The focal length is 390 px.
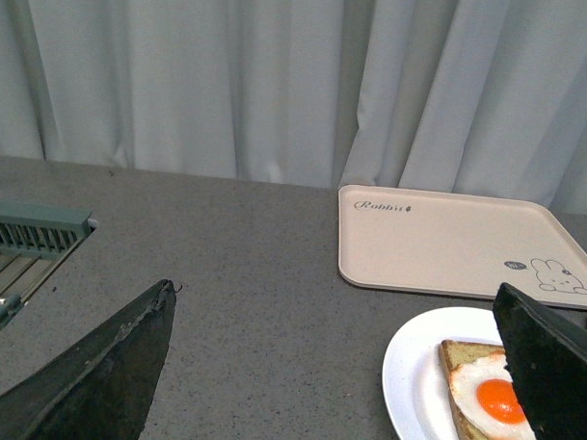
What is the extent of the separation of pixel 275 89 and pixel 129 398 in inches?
24.38

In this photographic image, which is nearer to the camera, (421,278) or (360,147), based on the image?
(421,278)

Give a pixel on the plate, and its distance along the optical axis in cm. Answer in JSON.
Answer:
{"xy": [417, 373], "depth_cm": 38.2}

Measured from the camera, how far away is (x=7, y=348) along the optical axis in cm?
39.9

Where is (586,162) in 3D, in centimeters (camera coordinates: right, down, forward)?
(50.8, -10.0, 65.8)

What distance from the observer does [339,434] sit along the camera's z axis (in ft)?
1.111

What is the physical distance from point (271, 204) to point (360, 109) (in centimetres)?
21.7

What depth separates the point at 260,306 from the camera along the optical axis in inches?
18.28

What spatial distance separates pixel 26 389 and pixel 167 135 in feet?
2.306

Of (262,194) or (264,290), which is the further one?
(262,194)

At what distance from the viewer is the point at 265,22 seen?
1.922 feet

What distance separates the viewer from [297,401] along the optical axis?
0.363m

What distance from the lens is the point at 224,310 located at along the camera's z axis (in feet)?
1.499

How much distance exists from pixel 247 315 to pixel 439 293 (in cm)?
24.8

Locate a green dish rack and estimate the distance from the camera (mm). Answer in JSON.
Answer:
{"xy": [36, 228], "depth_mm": 616}

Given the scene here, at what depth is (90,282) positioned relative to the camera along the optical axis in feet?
1.601

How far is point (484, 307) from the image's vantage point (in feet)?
1.588

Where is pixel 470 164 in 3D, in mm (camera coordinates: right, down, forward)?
(312, -98, 673)

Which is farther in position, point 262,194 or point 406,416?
point 262,194
